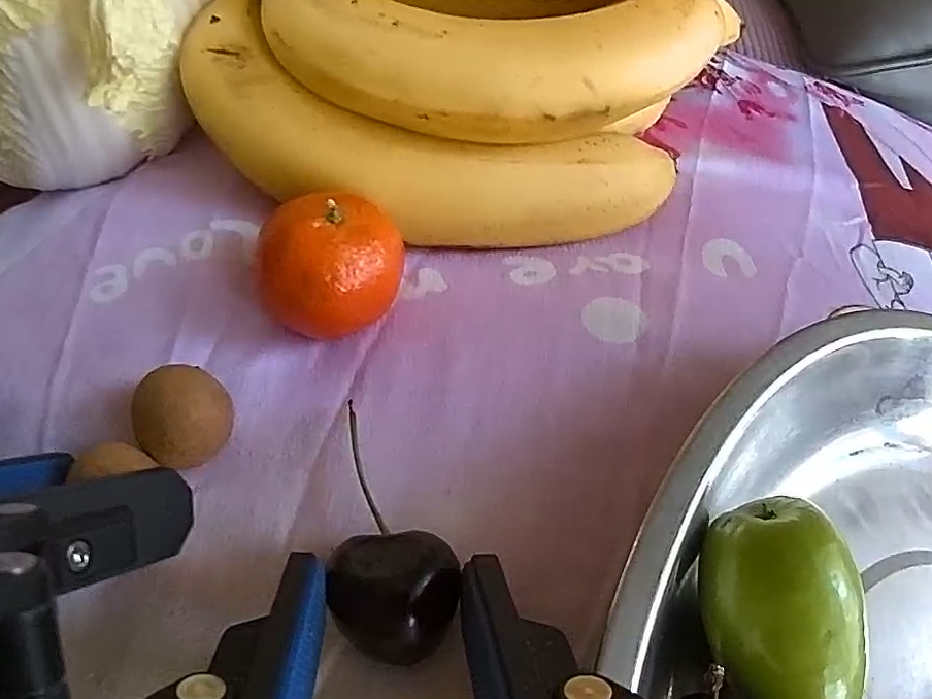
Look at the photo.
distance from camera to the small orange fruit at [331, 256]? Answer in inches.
6.0 in.
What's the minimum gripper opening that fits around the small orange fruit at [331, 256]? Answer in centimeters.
3.8 cm.
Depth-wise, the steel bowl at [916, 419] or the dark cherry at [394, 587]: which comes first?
The dark cherry.
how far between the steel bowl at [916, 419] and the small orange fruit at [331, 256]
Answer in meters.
0.179 m.
